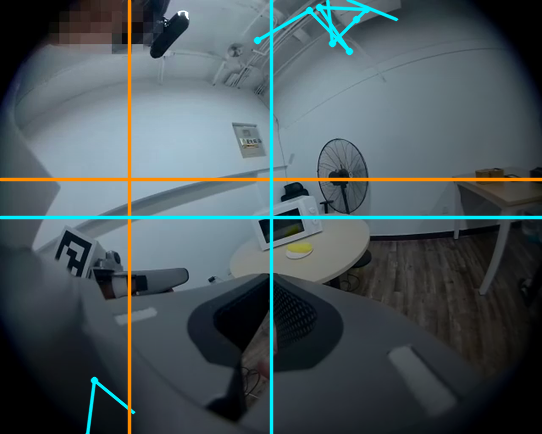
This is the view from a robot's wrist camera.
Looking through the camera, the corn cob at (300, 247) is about 0.68m away.
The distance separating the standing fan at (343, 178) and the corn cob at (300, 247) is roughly 1.00m.
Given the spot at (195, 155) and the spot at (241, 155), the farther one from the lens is the spot at (241, 155).
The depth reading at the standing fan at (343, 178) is 1.24m.
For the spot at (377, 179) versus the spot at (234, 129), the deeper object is the spot at (234, 129).
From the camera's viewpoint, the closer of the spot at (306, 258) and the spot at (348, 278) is the spot at (306, 258).
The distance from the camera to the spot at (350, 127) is 1.32m.
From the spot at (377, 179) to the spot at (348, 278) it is 1.26m.
